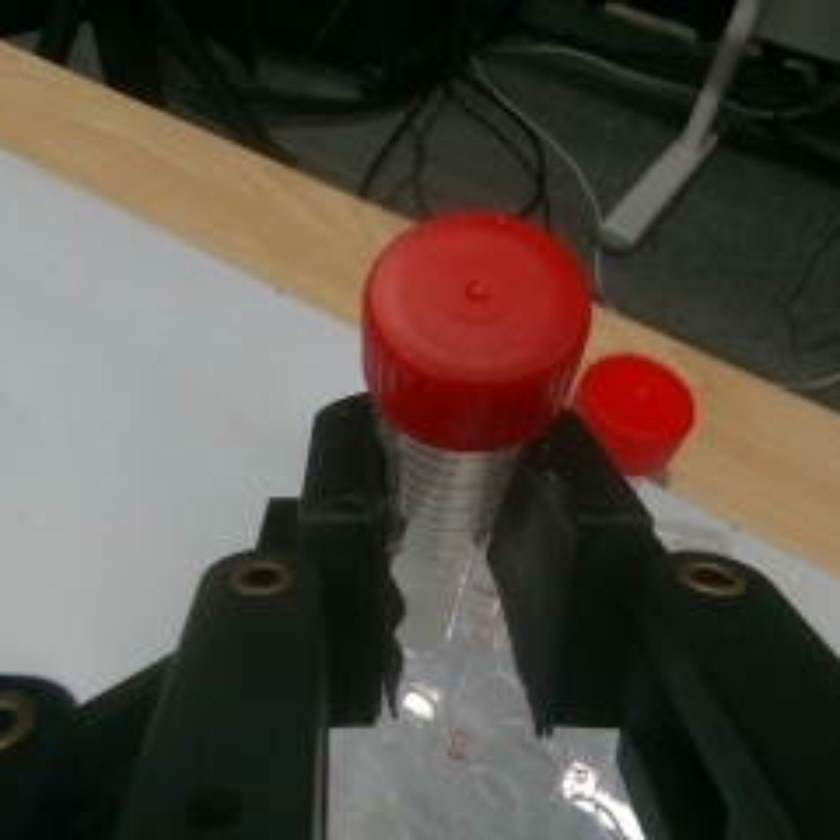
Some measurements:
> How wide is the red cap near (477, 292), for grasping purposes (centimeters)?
1.7 cm
